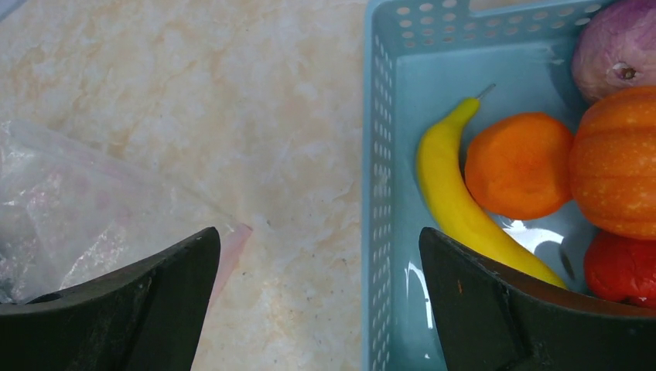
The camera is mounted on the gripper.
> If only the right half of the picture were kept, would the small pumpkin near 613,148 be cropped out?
No.
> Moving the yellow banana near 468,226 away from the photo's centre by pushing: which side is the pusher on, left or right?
Left.
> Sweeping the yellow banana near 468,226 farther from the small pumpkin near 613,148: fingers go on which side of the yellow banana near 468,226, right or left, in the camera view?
Right.
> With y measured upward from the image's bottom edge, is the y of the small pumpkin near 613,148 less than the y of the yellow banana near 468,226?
No.
